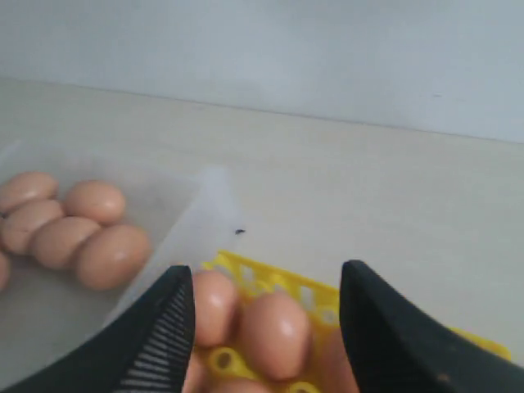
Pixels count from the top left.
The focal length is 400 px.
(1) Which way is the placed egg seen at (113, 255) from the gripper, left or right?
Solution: left
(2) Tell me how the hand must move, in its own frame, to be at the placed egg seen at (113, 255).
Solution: 109 mm left, 83 mm down, 162 mm forward
